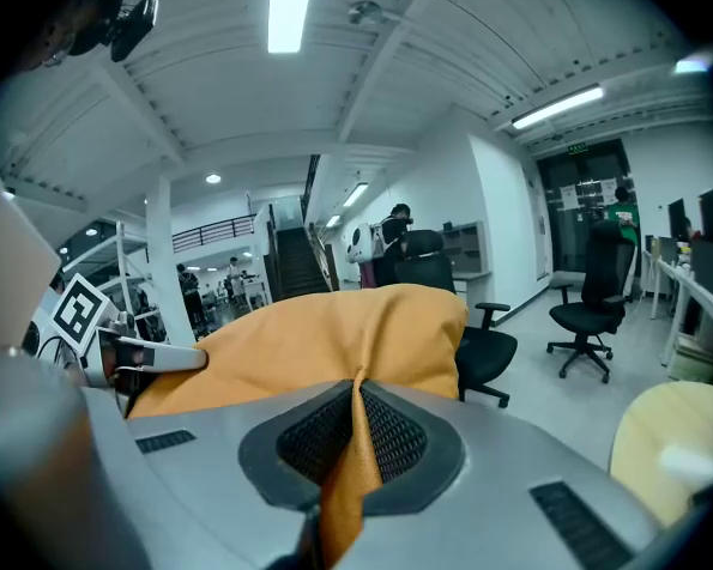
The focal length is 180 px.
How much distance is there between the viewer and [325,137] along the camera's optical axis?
1.933 metres

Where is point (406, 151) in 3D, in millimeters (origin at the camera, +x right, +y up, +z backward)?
(758, 2036, -2368)

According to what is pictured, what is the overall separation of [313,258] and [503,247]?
15.296 feet

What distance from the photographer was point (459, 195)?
1967 millimetres

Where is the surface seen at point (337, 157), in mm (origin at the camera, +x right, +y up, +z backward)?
(-280, 1876, -2362)

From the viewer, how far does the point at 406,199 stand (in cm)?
292.6

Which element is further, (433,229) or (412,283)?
(433,229)

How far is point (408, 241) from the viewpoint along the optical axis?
106.8cm

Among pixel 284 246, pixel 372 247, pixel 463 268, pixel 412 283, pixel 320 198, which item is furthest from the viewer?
pixel 284 246

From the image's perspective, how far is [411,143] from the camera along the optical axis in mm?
2323

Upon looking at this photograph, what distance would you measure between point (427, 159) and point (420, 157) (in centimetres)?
16.3

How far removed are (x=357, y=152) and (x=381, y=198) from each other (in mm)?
1168

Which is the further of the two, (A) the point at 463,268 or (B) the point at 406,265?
(A) the point at 463,268

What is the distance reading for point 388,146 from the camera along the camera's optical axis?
2.225 meters

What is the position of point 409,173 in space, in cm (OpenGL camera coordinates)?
(86.2, 185.1, -267.6)

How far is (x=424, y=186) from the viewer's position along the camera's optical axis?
2450 mm

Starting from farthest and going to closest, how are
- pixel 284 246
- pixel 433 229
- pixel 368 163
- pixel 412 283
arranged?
pixel 284 246 → pixel 368 163 → pixel 433 229 → pixel 412 283

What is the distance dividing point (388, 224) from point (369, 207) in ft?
8.856

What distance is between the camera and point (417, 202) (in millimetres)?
2702

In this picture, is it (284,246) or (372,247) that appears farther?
(284,246)

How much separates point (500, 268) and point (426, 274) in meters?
1.415

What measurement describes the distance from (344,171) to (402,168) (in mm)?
1076

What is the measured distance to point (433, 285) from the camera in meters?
1.138
